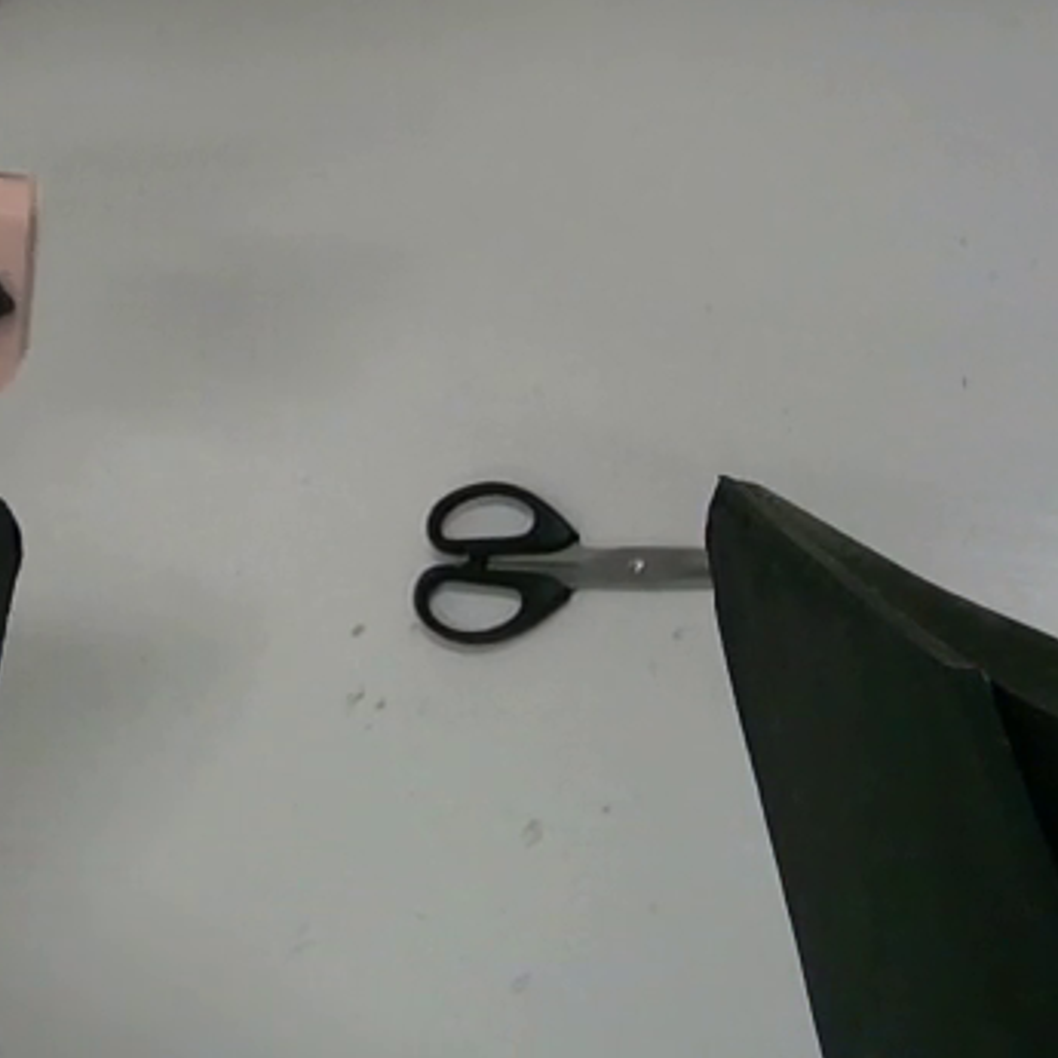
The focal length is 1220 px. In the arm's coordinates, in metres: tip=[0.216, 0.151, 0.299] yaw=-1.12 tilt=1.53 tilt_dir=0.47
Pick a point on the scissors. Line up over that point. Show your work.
Scissors: pixel (535, 565)
Where the gripper would land: (843, 940)
Offset right in the image ≈ -0.082 m
Offset up in the image ≈ 0.136 m
Image right, in the arm's axes = (cos(yaw), sin(yaw)) = (cos(-1.12), sin(-1.12)) = (0.436, -0.900)
Image up, in the arm's axes = (-sin(yaw), cos(yaw)) = (0.900, 0.436)
Move = offset right × image right + offset up × image up = -0.082 × (0.436, -0.900) + 0.136 × (0.900, 0.436) = (0.087, 0.133) m
New position = tip + move = (0.216, 0.151) + (0.087, 0.133) = (0.303, 0.284) m
Distance to move = √(0.087² + 0.133²) = 0.159 m
Lined up to begin with (within 0.02 m)? 0.159 ≥ 0.02, so no
